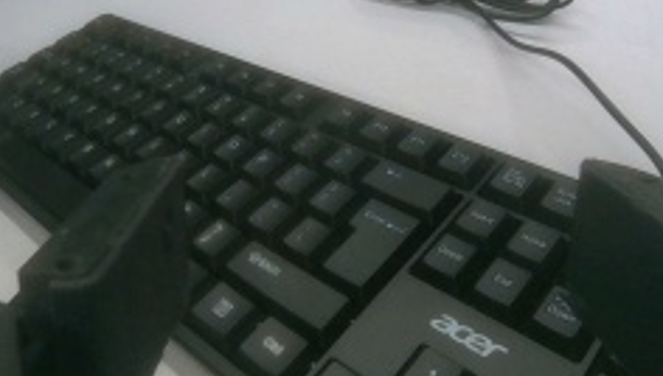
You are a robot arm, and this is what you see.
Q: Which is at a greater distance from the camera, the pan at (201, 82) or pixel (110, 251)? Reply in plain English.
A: This image doesn't seem to have a pan in it.
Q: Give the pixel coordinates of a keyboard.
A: (290, 197)
